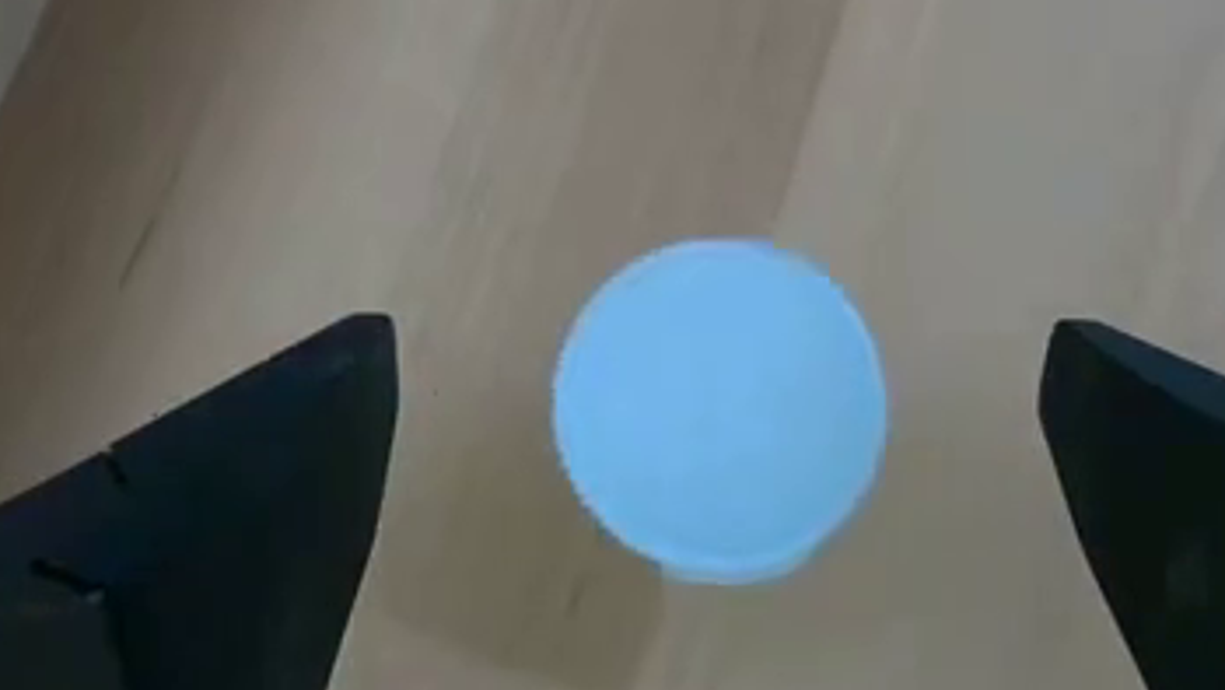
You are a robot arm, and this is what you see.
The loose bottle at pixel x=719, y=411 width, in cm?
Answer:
2.7 cm
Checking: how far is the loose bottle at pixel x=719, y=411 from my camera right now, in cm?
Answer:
9.1 cm
